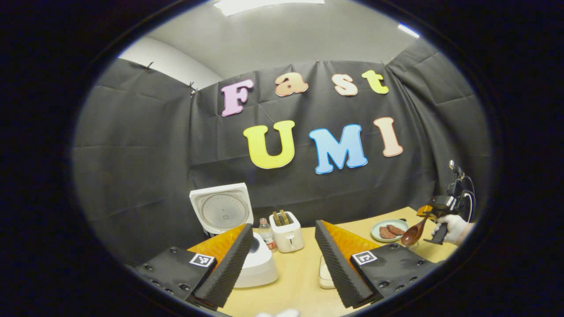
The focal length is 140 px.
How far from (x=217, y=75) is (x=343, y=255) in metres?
2.901

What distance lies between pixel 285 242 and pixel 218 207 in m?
0.354

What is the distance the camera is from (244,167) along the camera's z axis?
94.4 centimetres

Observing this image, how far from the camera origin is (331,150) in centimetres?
87.7

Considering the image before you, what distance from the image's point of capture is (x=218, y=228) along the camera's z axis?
547 mm

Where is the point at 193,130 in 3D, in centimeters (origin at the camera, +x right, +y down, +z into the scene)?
(-75.0, -29.8, 100.5)

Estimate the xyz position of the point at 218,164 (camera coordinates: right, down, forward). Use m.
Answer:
(-0.461, 0.023, 0.959)

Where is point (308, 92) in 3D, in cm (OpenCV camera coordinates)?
(20.0, -57.9, 91.1)

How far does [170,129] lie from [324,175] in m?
1.204

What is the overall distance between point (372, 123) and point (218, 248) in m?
1.084

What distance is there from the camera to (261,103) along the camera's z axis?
96.6 cm

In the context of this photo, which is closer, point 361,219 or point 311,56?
point 361,219

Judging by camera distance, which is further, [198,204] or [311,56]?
[311,56]

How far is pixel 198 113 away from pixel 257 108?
0.567 meters

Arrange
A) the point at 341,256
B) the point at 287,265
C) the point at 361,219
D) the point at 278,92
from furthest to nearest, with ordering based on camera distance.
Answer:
the point at 278,92
the point at 361,219
the point at 287,265
the point at 341,256

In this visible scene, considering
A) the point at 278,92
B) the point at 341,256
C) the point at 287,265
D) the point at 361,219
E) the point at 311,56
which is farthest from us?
the point at 311,56

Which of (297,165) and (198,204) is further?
(297,165)

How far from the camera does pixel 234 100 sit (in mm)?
996

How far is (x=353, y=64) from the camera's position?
2.771 feet

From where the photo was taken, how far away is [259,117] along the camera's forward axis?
0.956 metres

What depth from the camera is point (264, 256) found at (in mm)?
350

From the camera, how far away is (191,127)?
1.010m

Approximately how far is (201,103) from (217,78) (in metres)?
1.525
